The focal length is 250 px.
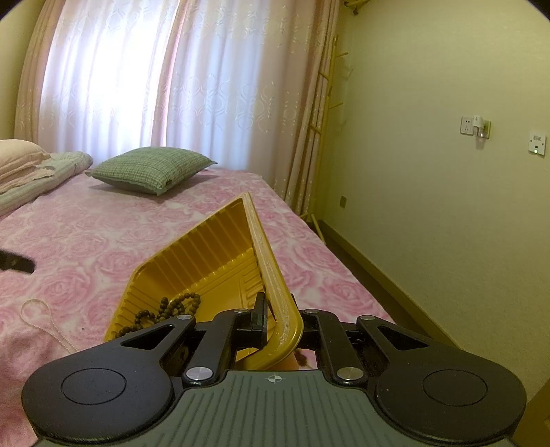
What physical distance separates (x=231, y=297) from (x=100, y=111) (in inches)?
80.67

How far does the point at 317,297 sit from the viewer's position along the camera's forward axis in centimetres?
39.4

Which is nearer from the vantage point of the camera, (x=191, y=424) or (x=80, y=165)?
(x=191, y=424)

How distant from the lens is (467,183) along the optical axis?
0.92 meters

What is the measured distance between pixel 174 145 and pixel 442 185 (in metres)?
1.75

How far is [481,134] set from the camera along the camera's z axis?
2.615 feet

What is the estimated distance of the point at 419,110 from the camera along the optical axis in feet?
3.79

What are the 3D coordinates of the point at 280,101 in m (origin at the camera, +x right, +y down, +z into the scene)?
(0.041, -1.044, 1.778)

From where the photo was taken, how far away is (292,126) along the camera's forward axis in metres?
1.86

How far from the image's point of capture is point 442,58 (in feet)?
2.95

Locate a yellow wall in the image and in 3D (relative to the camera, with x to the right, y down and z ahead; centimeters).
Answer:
(430, 206), at (81.0, -16.1, 116.2)

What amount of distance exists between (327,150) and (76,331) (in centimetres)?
214.2

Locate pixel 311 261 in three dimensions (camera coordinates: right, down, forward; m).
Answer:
(0.071, 0.047, 0.500)

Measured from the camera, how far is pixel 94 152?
1577 millimetres

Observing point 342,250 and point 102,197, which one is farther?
point 342,250

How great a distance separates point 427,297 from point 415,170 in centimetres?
70.0

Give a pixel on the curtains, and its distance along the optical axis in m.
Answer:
(138, 86), 1.473 m

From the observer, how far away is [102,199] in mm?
755

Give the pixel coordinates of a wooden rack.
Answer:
[328, 103]

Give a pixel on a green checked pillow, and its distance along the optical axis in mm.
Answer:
(151, 169), 822 mm

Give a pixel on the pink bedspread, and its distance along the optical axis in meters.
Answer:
(86, 241), 0.468 meters

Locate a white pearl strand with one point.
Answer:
(55, 327)

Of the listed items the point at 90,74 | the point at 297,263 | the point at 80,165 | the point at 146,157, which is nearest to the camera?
the point at 297,263
